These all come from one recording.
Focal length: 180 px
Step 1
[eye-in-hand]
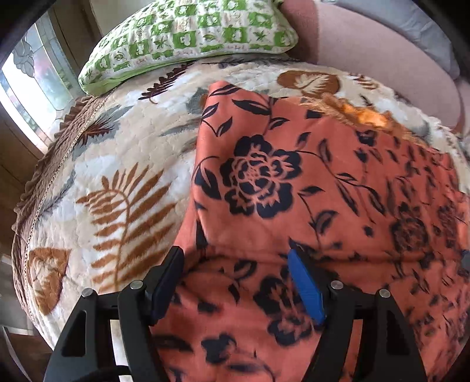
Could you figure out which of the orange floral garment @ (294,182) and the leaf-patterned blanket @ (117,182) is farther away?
the leaf-patterned blanket
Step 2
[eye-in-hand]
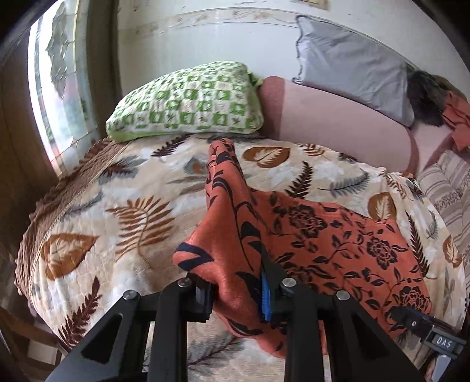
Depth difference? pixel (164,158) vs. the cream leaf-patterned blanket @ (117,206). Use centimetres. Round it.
14 cm
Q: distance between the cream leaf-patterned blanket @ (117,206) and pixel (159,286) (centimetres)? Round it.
21 cm
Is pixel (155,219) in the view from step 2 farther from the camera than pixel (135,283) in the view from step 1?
yes
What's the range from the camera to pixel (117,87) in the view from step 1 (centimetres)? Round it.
30 cm
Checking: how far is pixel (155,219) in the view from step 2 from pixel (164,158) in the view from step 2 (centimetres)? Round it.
22 cm
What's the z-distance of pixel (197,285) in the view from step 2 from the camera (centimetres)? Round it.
8 cm
